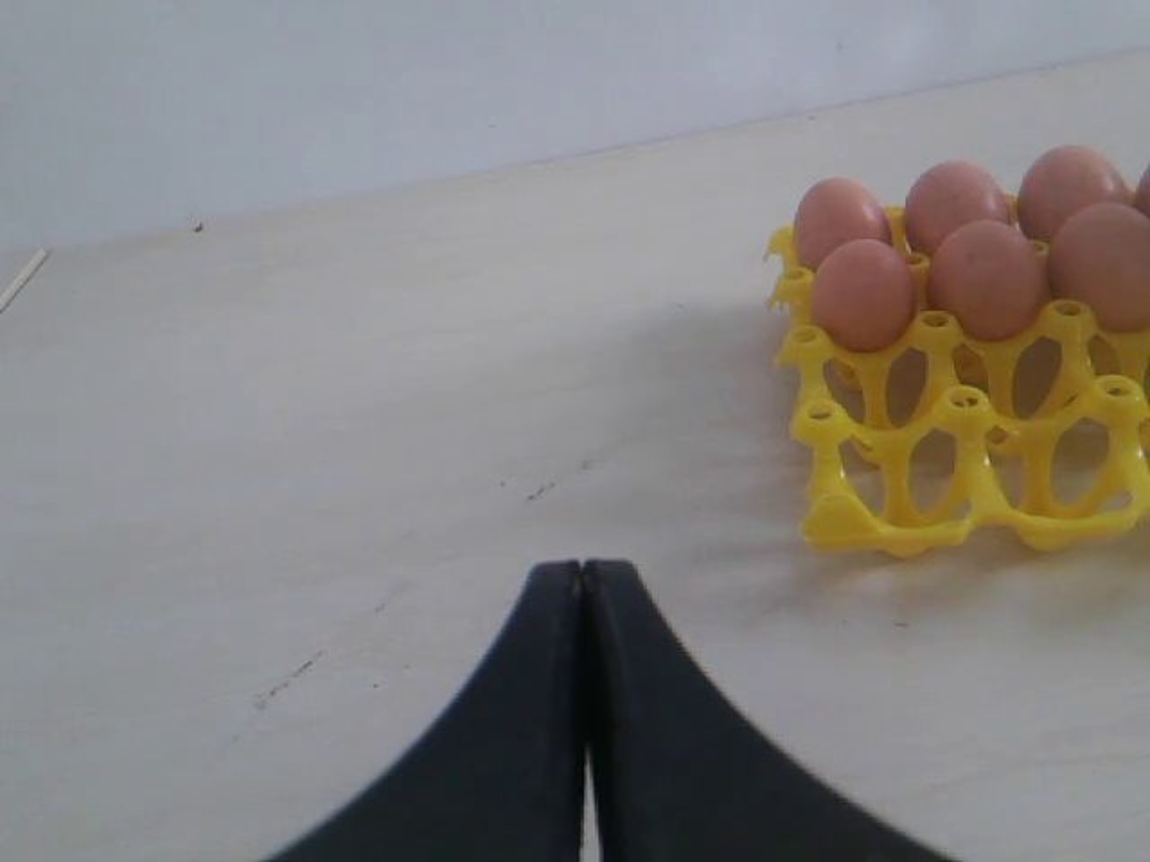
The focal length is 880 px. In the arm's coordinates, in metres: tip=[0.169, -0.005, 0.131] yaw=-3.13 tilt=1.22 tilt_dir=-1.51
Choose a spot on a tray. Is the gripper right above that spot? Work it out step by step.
Tray: at (935, 487)
Where the gripper would land: below the image
Gap right in the image ≈ 0.116 m
Gap up in the image ≈ 0.161 m
Image right, in the arm's axes = (cos(yaw), sin(yaw)) = (cos(-3.13), sin(-3.13)) = (-1.000, -0.012)
Image up, in the arm's axes = (-sin(yaw), cos(yaw)) = (0.012, -1.000)
Move = gap right × image right + gap up × image up = 0.116 × (-1.000, -0.012) + 0.161 × (0.012, -1.000) = (-0.114, -0.162) m
Target = tip + move = (0.169, -0.005) + (-0.114, -0.162) = (0.055, -0.167) m
Distance to move = √((-0.114)² + (-0.162)²) = 0.198 m
Lined up (within 0.02 m)? 0.198 ≥ 0.02, so no
